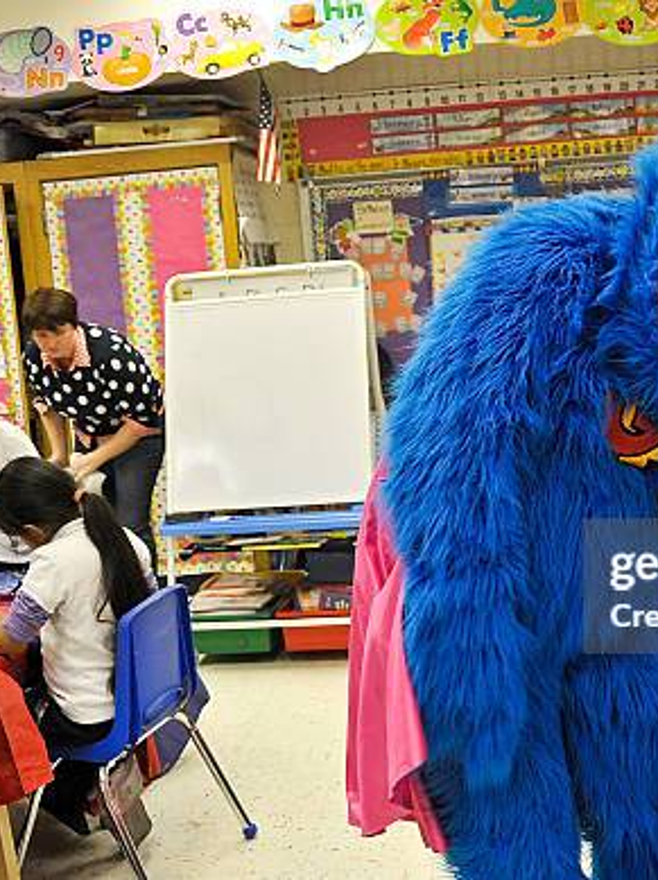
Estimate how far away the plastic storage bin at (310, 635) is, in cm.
406.2
